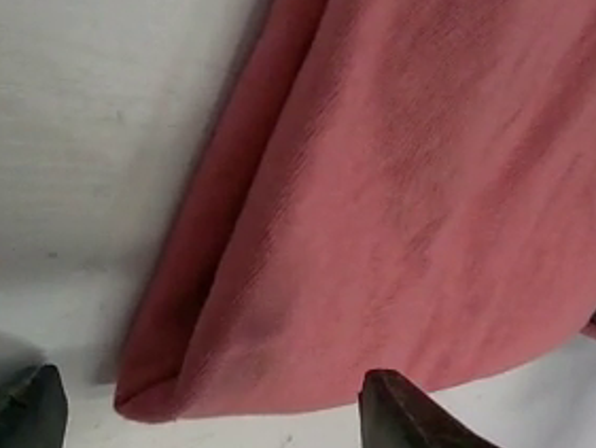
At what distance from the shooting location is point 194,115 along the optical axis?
142 mm

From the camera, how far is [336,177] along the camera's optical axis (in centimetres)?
15.1

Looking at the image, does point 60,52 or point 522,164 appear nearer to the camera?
point 60,52

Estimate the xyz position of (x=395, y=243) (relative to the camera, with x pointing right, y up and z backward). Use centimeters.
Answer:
(2.0, -0.4, -17.9)

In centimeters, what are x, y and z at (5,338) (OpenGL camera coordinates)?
(-4.9, -1.9, -13.6)

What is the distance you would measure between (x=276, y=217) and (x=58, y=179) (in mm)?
38

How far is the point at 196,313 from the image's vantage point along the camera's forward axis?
15.7cm

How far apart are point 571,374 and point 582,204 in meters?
0.193

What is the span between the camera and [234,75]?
14.4cm

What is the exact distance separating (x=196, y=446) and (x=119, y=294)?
0.062 metres

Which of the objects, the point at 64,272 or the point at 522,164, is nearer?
the point at 64,272

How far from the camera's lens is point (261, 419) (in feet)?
0.700

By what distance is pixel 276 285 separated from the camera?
15.4 cm

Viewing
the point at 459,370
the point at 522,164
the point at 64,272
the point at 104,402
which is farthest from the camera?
the point at 459,370

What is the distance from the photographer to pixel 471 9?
0.480 ft

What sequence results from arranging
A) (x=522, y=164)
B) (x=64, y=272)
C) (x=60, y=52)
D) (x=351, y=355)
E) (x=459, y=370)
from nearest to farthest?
(x=60, y=52), (x=64, y=272), (x=351, y=355), (x=522, y=164), (x=459, y=370)

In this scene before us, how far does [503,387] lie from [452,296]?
0.475ft

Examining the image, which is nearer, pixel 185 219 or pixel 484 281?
pixel 185 219

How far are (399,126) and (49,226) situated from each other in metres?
0.066

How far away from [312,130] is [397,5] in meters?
0.024

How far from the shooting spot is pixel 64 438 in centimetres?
15.9

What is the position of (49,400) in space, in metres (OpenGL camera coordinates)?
(-0.043, -0.030, -0.139)

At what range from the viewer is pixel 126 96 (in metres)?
0.129
